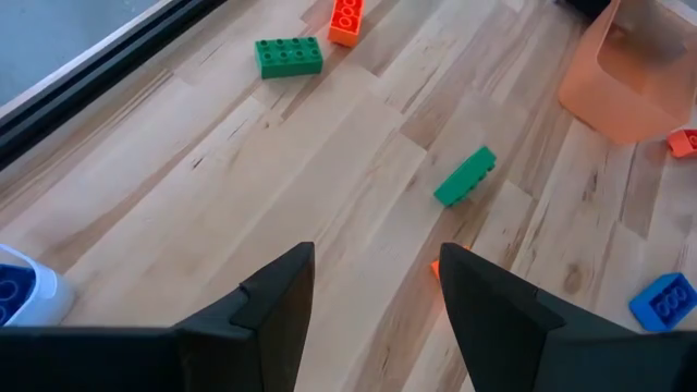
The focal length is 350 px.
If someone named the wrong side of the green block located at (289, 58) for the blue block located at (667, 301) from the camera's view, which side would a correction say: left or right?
Right.

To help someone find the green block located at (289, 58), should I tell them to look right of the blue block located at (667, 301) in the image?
No.

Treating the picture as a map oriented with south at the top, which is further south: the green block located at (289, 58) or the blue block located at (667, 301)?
The green block.

